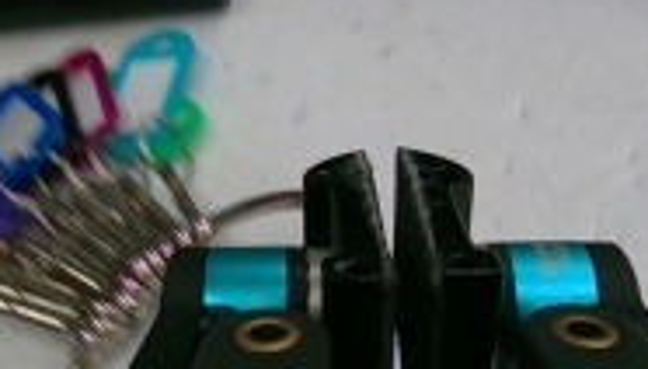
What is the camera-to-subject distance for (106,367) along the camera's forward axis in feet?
0.512

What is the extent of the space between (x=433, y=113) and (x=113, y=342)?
0.095 metres

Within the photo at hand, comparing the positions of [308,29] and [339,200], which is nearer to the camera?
[339,200]

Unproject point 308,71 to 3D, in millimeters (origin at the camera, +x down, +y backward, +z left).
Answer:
(-30, -210, 4)

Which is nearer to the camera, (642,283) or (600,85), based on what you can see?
(642,283)

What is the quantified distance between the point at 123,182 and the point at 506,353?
10.9 centimetres

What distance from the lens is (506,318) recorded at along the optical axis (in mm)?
87

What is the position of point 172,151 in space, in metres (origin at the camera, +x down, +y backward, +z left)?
(-0.008, -0.190, 0.038)

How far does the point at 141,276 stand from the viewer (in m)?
0.160

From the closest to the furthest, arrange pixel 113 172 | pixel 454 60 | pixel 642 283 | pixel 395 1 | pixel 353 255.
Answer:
pixel 353 255 → pixel 642 283 → pixel 113 172 → pixel 454 60 → pixel 395 1

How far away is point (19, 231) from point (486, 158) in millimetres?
109

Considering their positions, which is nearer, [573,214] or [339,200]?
[339,200]

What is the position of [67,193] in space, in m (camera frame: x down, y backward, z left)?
(0.002, -0.173, 0.058)

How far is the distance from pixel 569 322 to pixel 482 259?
0.044 ft

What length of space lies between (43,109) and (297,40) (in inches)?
2.83

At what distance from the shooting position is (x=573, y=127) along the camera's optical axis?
184mm

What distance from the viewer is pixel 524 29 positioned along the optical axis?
0.209 meters

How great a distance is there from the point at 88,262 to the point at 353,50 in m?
0.094

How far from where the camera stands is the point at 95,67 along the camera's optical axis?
20.6 centimetres

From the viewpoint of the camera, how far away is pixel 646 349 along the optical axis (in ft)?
0.234

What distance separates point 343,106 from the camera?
199mm

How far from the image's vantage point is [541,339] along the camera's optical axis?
73 mm

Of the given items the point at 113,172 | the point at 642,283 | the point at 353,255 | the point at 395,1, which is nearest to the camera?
the point at 353,255
